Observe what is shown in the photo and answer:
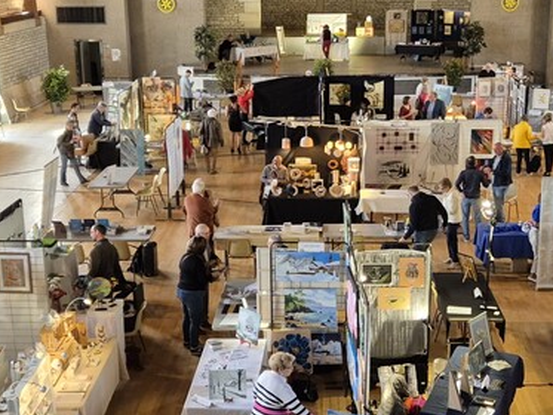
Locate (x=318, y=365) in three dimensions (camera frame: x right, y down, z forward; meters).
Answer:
(0.40, 1.50, 7.75)

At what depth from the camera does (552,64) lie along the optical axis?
74.5ft

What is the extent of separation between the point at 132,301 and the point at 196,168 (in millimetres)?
7041

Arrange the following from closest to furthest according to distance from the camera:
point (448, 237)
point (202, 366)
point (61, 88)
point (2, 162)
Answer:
point (202, 366), point (448, 237), point (2, 162), point (61, 88)

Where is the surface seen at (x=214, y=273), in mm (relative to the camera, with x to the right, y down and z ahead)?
(-761, 804, 10039)

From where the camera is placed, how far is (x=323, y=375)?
306 inches

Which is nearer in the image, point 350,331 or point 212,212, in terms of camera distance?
point 350,331

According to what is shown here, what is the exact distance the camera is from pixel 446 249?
10624 millimetres

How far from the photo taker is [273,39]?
83.5 ft

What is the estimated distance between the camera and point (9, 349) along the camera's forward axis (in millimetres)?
7654

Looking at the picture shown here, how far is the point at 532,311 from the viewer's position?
29.3ft

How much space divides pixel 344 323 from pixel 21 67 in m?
15.8

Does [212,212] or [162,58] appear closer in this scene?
[212,212]

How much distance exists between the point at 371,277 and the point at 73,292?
297 cm

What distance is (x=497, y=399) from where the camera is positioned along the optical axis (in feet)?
21.1

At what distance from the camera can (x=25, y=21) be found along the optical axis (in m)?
21.6

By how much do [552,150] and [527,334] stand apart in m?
6.24

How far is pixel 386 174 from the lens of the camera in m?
12.9

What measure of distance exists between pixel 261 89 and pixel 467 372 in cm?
968

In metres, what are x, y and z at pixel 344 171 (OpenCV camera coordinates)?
(1.06, -0.57, 12.27)

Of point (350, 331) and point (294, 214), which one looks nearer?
point (350, 331)

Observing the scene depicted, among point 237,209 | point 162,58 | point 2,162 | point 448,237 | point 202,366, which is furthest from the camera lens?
point 162,58

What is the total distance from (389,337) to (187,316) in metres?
2.09
